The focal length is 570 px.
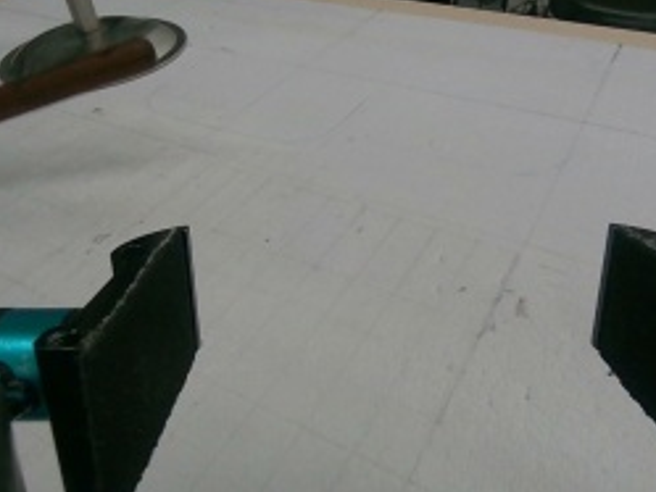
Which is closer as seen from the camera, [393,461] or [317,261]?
[393,461]

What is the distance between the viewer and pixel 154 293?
84 millimetres

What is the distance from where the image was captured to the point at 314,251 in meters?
0.27

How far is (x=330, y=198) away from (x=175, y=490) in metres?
0.16

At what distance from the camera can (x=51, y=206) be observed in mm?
306

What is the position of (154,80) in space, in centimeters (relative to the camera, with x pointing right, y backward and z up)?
(-12.7, -41.9, 12.2)

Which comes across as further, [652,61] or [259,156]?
[652,61]

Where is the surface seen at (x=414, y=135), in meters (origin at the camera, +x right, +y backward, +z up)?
(0.051, -0.337, 0.066)

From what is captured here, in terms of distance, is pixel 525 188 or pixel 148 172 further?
pixel 148 172

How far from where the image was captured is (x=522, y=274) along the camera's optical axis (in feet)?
0.80

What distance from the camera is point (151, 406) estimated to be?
0.266ft

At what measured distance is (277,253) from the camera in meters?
0.27

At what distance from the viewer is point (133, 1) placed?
566 millimetres

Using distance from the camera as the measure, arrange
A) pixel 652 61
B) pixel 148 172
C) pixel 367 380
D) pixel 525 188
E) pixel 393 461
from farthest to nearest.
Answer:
pixel 652 61 > pixel 148 172 > pixel 525 188 > pixel 367 380 > pixel 393 461

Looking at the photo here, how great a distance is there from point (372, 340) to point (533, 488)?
76 millimetres

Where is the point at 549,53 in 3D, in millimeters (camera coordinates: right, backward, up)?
(161, -412, 141)

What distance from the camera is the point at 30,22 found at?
0.53 meters

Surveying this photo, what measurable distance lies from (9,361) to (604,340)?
9.3 cm

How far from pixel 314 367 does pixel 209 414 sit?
41mm

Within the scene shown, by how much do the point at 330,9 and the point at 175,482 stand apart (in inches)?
17.23

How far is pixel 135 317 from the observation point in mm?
78

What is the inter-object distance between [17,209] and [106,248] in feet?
0.23

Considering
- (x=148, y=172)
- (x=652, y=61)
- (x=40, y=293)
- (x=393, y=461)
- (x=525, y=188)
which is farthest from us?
(x=652, y=61)
